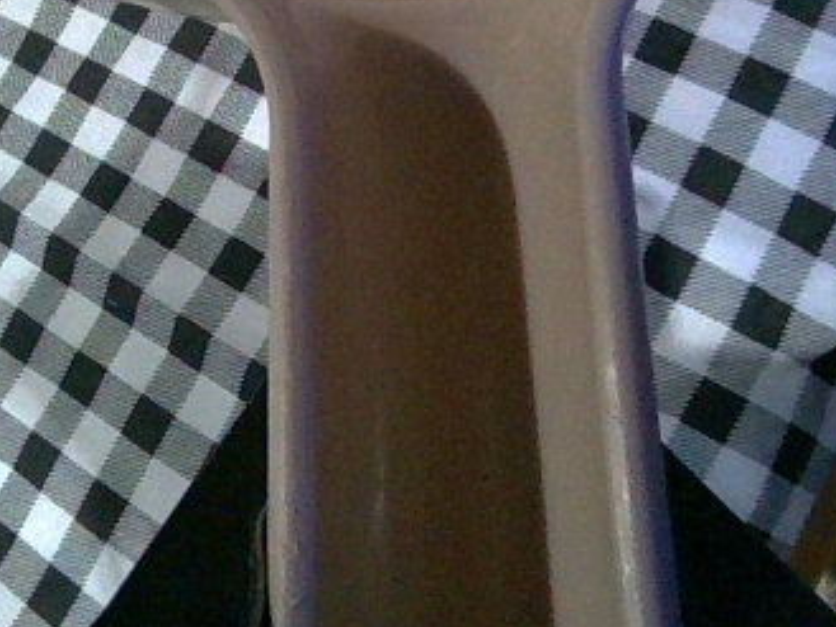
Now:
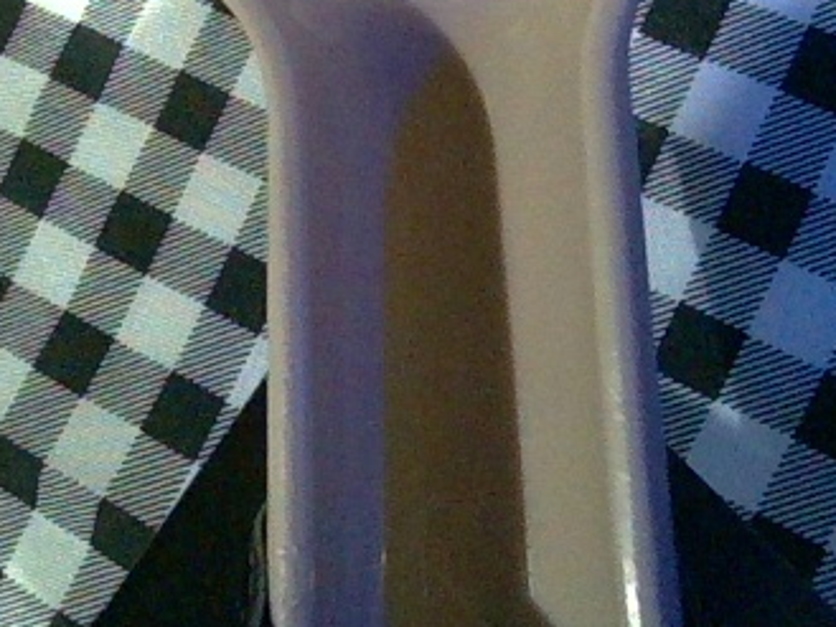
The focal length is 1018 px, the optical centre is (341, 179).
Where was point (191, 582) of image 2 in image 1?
on the gripper
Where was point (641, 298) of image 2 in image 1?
on the gripper
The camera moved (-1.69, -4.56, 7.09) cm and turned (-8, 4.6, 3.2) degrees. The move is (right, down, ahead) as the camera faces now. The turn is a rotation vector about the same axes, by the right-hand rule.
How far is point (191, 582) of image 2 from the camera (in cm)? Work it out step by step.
In image 1: it moves with the camera, so can't triangulate
Depth by eye ≈ 7.0 cm
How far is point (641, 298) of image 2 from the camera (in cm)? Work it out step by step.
In image 1: it moves with the camera, so can't triangulate
Depth by eye ≈ 7.2 cm
